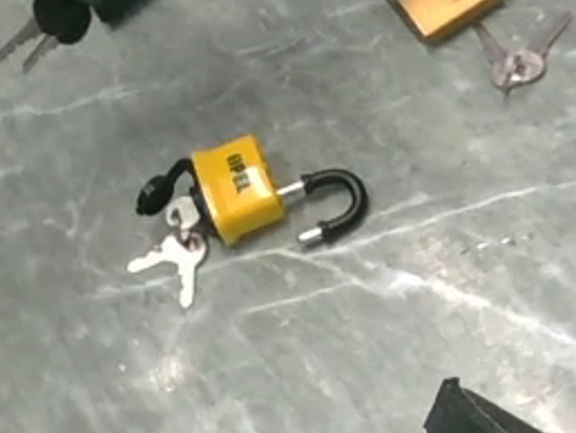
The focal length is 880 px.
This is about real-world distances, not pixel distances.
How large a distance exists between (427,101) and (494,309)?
0.388ft

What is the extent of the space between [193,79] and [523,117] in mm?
189

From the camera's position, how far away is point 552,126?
432 mm

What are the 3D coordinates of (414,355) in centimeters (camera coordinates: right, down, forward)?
(5.7, 6.4, 40.1)

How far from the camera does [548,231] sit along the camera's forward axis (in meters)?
0.409

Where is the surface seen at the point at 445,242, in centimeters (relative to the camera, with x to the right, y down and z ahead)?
(7.3, 1.3, 42.2)

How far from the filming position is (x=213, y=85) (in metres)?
0.511

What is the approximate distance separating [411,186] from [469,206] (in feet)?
0.101

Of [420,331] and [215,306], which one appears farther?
[215,306]

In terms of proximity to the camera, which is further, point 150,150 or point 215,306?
point 150,150

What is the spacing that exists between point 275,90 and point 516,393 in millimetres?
213

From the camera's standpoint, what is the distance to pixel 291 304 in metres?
0.432

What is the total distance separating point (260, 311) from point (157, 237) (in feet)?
0.258

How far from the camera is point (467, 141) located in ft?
1.452

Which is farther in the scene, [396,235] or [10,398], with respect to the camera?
[10,398]

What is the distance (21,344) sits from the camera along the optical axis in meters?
0.473

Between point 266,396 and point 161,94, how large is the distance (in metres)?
0.201

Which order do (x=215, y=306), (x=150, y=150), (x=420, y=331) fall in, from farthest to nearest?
(x=150, y=150)
(x=215, y=306)
(x=420, y=331)

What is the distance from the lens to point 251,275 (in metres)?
0.446

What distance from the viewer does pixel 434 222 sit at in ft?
1.406

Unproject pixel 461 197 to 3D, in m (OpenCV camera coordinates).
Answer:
(0.082, -0.008, 0.430)

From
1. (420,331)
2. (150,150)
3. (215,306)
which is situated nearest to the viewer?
(420,331)

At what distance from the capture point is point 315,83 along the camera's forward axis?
489mm
